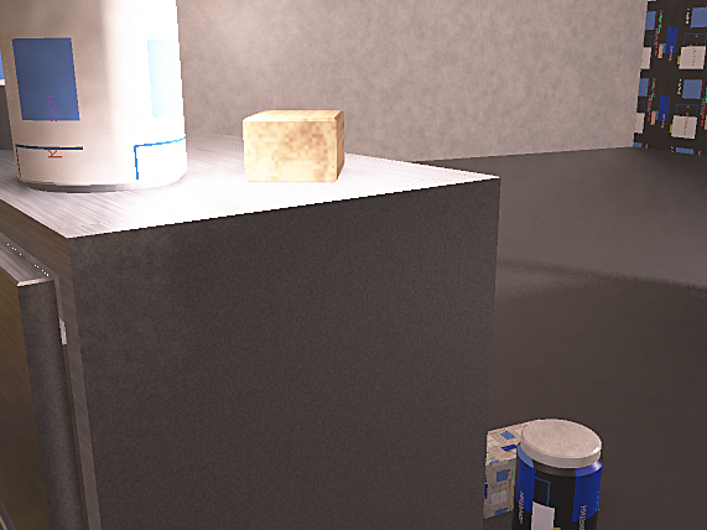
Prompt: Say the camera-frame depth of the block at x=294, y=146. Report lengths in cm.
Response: 32.3 cm

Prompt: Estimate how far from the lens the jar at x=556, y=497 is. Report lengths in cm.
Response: 72.5 cm

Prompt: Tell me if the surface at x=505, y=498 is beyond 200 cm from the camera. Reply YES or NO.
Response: NO

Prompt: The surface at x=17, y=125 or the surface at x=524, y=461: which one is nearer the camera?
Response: the surface at x=17, y=125

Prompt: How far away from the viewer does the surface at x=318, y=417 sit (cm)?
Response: 30.2 cm

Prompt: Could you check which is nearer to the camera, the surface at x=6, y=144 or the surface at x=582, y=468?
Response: the surface at x=6, y=144

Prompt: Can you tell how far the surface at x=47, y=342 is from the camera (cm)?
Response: 25.0 cm

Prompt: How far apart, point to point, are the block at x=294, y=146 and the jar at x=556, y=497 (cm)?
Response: 54.3 cm

